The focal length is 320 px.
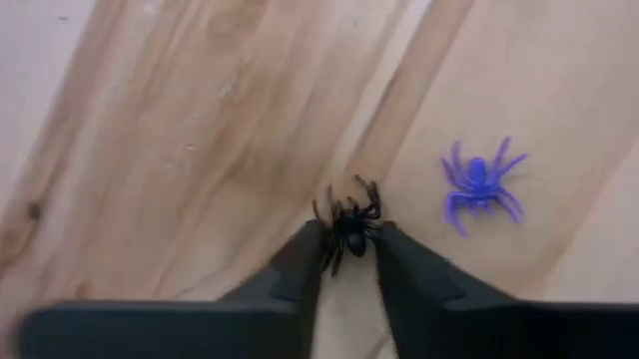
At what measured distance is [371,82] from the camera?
0.092 meters

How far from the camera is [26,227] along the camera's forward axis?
0.088 meters

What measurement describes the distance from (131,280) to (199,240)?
2.3 centimetres

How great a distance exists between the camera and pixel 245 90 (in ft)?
0.293

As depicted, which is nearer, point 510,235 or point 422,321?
point 422,321

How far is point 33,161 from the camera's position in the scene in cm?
8.6

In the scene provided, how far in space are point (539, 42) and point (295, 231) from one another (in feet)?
0.301

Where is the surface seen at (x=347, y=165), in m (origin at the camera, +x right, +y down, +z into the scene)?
(0.008, -0.005, 0.093)

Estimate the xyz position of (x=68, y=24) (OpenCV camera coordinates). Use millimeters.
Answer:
(-65, -41, 83)

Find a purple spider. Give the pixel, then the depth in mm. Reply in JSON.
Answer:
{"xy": [479, 184], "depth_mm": 99}

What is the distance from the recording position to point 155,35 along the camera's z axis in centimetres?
8.5

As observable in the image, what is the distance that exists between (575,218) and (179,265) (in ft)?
0.415

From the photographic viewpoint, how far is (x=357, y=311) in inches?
4.02

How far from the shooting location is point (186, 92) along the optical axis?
0.088 m

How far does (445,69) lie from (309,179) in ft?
0.168

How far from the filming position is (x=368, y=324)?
0.103 m

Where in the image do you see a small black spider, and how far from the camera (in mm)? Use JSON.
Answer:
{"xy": [348, 221], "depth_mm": 94}

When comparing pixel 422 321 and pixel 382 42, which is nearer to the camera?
pixel 422 321
